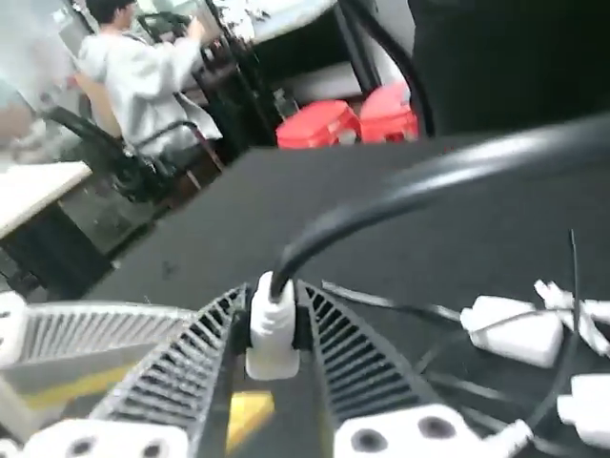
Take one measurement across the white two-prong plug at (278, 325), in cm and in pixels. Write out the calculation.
True span ≈ 1.2 cm
Edges: (250, 325), (294, 325)
Apparent span = 294 - 250 = 44 px
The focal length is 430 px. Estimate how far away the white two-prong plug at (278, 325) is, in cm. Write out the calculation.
Depth = focal length * true span / apparent span = 430 * 1.2 / 44 = 11.7 cm
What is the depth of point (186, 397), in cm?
8.4
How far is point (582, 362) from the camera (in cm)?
25.3
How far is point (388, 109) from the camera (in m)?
1.426
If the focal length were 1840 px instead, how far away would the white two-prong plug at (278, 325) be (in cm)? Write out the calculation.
Depth = focal length * true span / apparent span = 1840 * 1.2 / 44 = 50.2 cm
